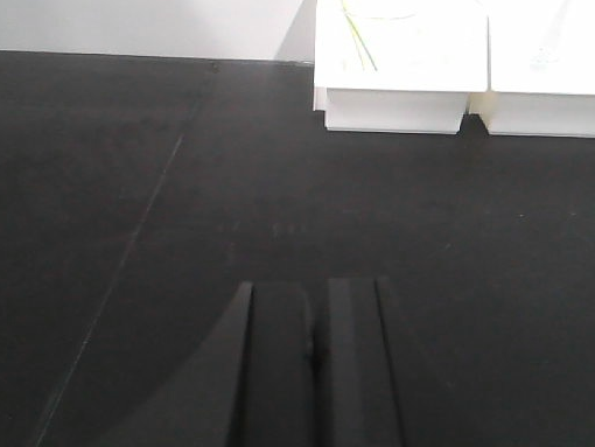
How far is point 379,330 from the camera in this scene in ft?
0.313

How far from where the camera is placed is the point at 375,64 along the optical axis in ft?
1.913

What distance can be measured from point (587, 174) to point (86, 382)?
418mm

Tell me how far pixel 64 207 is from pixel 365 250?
22.9 cm

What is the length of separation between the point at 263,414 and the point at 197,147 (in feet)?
1.516

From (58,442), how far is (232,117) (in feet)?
1.205

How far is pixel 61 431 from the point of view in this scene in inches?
11.25

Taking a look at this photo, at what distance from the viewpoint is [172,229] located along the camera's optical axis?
421mm

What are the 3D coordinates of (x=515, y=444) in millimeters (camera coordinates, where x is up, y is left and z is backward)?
(-105, -104, -285)

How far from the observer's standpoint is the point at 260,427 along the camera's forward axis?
80 millimetres

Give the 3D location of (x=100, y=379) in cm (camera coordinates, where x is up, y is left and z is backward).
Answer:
(-8.1, 10.2, -31.1)

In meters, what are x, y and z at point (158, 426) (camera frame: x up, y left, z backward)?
(-0.025, 0.017, -0.073)

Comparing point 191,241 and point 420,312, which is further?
point 191,241

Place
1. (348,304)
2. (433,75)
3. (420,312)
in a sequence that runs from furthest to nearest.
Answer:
(433,75)
(420,312)
(348,304)

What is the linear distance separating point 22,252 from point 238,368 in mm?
356

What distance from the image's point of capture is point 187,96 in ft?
2.039

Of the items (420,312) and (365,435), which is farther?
(420,312)

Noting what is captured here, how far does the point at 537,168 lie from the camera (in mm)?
496

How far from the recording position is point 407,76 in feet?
1.655

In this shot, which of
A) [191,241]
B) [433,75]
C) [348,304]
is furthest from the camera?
[433,75]

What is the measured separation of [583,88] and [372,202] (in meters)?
0.226

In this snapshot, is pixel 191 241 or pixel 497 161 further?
pixel 497 161

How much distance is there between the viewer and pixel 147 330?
33.9 cm
